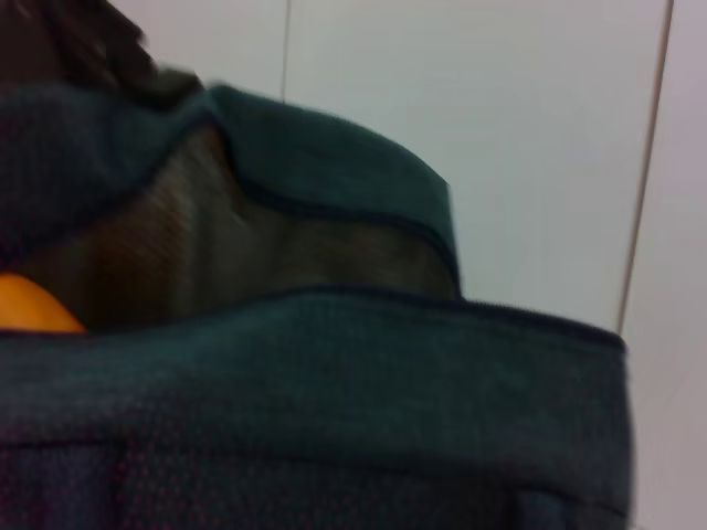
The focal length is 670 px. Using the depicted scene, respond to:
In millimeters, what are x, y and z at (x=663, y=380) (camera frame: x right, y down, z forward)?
(172, 65, 386)

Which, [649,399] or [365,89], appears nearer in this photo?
[649,399]

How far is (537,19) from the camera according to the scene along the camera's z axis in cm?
42.8

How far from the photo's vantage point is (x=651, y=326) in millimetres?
389

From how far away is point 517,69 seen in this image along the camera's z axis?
440 mm

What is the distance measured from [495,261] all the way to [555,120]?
0.327 ft

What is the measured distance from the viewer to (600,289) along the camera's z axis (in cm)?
40.9

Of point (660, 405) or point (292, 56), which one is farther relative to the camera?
point (292, 56)

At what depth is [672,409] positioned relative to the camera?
38.3cm

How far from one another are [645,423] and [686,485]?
38 mm

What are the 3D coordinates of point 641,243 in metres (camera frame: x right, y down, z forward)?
(0.162, -0.014, 0.390)

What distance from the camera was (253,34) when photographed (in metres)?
0.634

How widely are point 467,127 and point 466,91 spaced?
25 millimetres

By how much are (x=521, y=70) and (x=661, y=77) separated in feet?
0.293

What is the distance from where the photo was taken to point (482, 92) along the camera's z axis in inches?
18.08

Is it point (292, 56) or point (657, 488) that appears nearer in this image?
point (657, 488)

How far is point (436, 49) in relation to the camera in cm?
48.4
